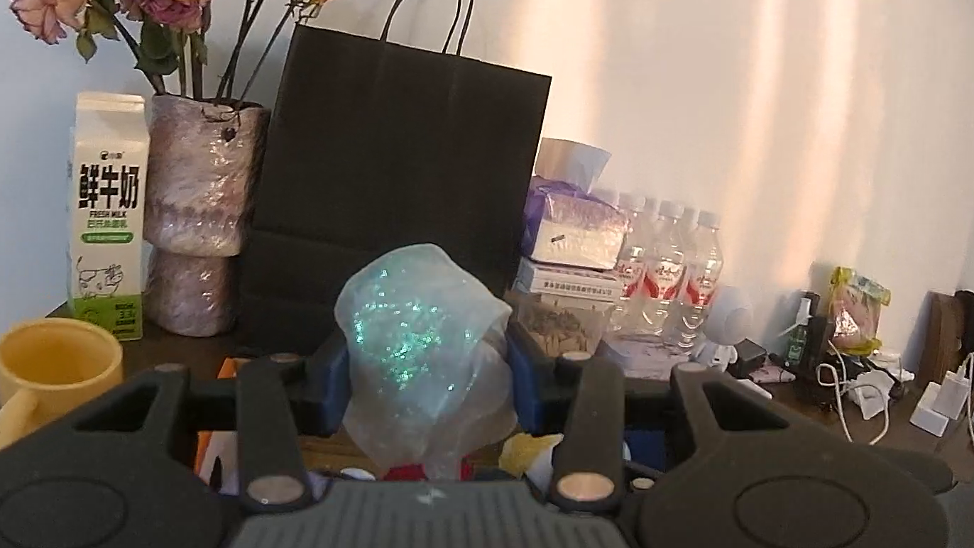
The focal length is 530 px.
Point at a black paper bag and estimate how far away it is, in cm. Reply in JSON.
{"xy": [391, 145], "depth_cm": 49.6}
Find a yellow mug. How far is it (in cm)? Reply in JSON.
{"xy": [52, 363], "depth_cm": 30.3}
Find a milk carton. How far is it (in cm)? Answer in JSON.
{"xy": [111, 133], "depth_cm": 41.0}
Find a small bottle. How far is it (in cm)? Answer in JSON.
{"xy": [663, 258], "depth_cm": 63.1}
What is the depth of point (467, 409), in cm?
12.2
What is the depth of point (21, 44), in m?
0.525
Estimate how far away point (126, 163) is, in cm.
42.2
